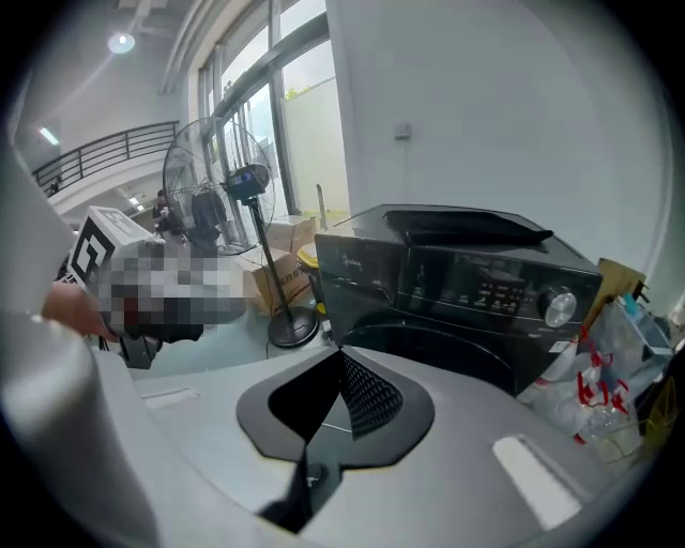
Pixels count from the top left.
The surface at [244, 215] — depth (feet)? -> approx. 8.2 ft
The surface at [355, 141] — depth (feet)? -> approx. 2.7 ft
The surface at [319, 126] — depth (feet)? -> approx. 3.8 ft
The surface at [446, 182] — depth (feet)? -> approx. 2.3 ft
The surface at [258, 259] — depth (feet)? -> approx. 3.9 ft
